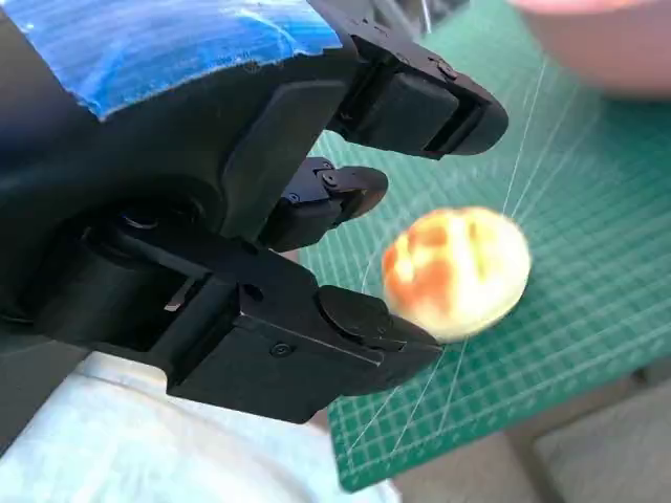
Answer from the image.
Report the depth value at the spot at [220, 464]. Roughly is fine.
Around 386 millimeters
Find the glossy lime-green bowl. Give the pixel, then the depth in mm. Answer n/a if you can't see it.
n/a
Which is farther away in this picture, the spot at [427, 456] or the spot at [561, 106]?
The spot at [561, 106]
Give the pixel coordinates of a round bun. Answer n/a if you can't see it.
[457, 272]
